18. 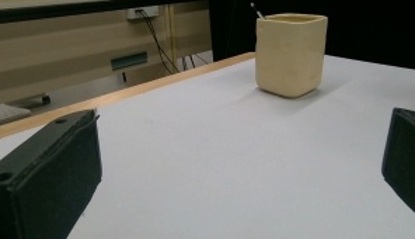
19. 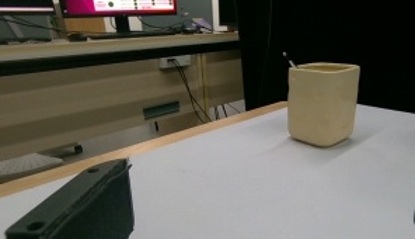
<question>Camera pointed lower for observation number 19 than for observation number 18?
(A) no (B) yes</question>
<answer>A</answer>
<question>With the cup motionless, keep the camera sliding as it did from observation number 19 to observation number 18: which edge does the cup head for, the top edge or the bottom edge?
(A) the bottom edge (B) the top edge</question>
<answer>B</answer>
